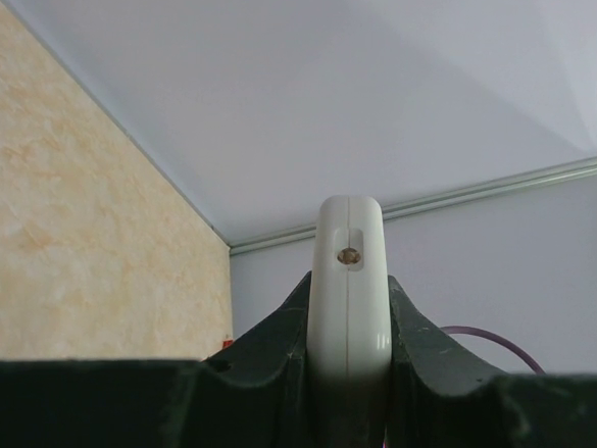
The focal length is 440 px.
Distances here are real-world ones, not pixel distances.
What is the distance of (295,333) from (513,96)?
84.5cm

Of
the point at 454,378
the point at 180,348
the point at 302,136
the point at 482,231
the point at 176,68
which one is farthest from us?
the point at 482,231

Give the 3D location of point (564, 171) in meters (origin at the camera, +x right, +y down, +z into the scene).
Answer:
(0.643, -0.126, 0.995)

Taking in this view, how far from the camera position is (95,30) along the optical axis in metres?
0.607

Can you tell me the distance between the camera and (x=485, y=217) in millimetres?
1013

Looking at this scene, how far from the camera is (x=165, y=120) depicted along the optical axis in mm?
759

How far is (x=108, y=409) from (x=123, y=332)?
0.616m

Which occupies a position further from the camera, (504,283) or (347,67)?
(504,283)

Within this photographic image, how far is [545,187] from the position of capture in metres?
1.011

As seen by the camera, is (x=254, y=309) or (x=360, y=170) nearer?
(x=360, y=170)

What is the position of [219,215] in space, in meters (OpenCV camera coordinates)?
(-0.173, -0.018, 1.018)

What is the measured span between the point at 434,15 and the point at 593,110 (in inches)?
18.14

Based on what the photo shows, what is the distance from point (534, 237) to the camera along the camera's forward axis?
958 mm

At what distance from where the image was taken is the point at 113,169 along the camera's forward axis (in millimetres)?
671

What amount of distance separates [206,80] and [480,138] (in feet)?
1.815

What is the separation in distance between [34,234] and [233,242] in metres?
0.634

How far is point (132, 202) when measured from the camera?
699mm

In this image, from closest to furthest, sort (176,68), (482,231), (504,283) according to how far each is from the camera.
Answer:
1. (176,68)
2. (504,283)
3. (482,231)

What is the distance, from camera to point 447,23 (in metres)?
0.646

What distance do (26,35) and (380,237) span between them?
0.603 m

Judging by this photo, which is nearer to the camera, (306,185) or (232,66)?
(232,66)

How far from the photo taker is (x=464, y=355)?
0.080m

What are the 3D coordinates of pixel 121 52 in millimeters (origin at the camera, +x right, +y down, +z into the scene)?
(-241, -237, 639)
